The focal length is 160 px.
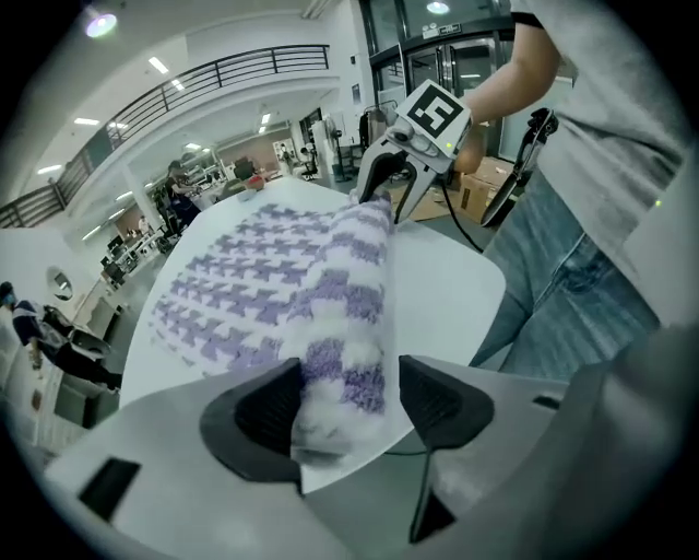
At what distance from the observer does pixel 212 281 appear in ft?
0.727

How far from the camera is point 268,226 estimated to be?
32.0 centimetres

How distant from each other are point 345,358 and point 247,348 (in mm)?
121

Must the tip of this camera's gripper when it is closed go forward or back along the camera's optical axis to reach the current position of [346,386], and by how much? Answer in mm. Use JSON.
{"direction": "back", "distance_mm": 39}

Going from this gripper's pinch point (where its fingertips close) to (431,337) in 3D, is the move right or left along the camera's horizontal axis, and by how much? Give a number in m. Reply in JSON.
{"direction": "right", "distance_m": 0.066}

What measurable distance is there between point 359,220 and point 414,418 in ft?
0.670

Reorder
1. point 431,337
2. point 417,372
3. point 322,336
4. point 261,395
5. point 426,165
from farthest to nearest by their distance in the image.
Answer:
point 426,165 → point 431,337 → point 322,336 → point 417,372 → point 261,395

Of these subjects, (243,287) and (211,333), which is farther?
(243,287)

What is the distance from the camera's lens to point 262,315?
0.554 feet

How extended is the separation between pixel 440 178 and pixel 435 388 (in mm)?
254

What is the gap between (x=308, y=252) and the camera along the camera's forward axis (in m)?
0.244

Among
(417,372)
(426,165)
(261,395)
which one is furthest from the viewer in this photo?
(426,165)

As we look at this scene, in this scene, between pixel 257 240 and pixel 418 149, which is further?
pixel 257 240

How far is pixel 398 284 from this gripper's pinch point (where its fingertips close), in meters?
0.100

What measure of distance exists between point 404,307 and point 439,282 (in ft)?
0.193

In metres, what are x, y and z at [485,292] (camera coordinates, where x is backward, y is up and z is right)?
(-0.164, -0.015, 0.159)

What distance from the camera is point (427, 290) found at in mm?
175

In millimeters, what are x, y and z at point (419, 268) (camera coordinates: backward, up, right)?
(-200, 14, 87)

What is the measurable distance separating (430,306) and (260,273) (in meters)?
0.223

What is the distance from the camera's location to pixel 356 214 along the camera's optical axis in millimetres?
218

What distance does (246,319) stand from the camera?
0.166 m

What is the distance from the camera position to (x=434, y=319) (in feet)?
0.492

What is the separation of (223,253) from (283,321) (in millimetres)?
237

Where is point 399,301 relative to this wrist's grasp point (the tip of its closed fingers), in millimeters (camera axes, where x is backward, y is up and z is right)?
(-59, 31, 43)

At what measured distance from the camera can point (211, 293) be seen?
7.96 inches

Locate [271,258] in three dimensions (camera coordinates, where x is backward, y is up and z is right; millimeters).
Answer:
(-242, 33, -124)

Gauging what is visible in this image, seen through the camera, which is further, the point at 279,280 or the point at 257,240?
the point at 257,240
